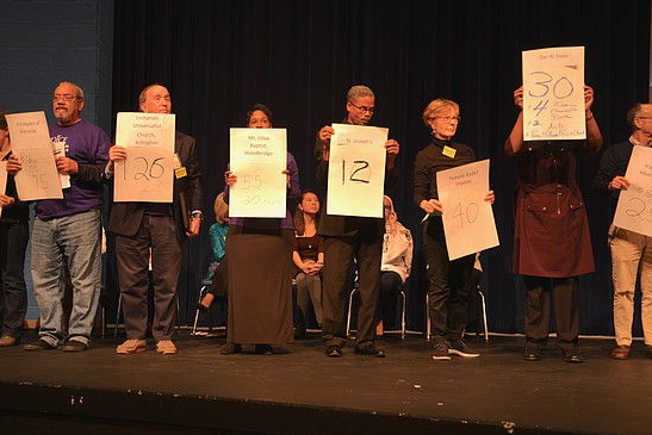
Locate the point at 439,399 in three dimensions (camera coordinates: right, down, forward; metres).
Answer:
(0.44, 0.70, 3.18)

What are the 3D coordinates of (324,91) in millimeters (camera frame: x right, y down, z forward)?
(-10, -1098, 7125)

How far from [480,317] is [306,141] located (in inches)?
82.4

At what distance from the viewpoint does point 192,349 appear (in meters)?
4.98

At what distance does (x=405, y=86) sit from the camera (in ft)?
22.8

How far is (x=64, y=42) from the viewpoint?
6.70 m

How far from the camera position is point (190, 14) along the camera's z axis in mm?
7281

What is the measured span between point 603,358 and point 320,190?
293 centimetres

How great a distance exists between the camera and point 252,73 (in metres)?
7.21

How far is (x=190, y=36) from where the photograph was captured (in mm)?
7284

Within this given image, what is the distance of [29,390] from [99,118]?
12.6 ft

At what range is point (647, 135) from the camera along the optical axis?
489cm

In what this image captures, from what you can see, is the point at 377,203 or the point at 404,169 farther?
the point at 404,169

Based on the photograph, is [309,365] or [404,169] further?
[404,169]

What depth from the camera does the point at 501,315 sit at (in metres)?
6.78

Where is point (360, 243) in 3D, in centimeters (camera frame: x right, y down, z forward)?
(20, 15, 475)

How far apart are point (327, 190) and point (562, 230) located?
4.35 feet

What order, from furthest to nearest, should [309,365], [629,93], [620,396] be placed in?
[629,93], [309,365], [620,396]

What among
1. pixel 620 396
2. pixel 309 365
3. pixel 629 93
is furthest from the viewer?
pixel 629 93

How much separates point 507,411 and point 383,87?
445 cm

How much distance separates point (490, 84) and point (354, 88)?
2.43 meters

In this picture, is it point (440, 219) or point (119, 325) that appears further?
point (119, 325)

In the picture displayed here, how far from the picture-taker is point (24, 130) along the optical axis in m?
4.57
